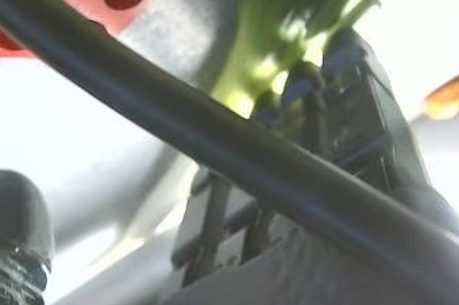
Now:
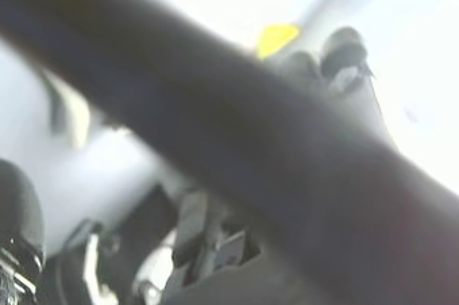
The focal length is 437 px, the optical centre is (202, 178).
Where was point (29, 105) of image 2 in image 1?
[88, 252]
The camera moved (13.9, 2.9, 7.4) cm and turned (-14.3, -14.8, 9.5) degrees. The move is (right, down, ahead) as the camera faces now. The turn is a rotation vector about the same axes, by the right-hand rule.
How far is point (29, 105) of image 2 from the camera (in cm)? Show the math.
In image 1: (88, 252)
Lens distortion: small
With the camera's turn undone = (88, 252) rotated by (14.3, 14.8, -9.5) degrees = (208, 149)
Disparity in x = 208 − 29 = 179 px
Pixels from centre = 208 − 202 = 6 px
Depth = (focal length × move right − pixels from centre × move ahead) ÷ disparity = (437 × 13.9 − 6 × 7.4) ÷ 179 = (6074.3 − 44.4) ÷ 179 = 6029.9 ÷ 179 = 33.7 cm
